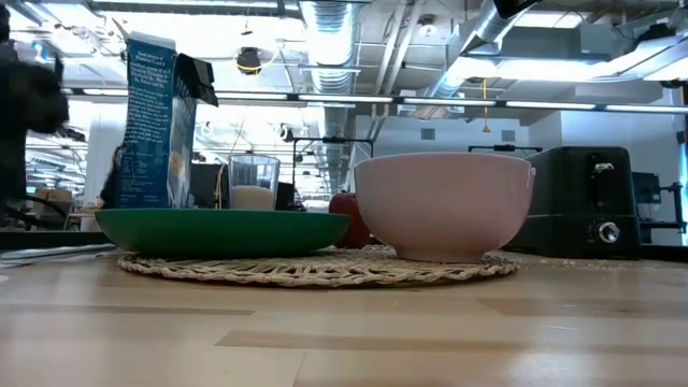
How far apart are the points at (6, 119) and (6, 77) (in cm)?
4.9
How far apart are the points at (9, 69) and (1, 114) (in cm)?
4.9
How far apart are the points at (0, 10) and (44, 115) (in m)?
0.299
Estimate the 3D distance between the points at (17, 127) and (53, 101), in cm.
3.6
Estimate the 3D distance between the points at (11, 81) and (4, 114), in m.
0.048
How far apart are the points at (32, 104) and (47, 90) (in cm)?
7.8
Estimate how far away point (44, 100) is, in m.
0.307
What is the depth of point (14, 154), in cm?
30.3
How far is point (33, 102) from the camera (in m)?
0.339
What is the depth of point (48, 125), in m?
0.369
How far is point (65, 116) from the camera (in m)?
0.362
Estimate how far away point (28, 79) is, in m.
0.273
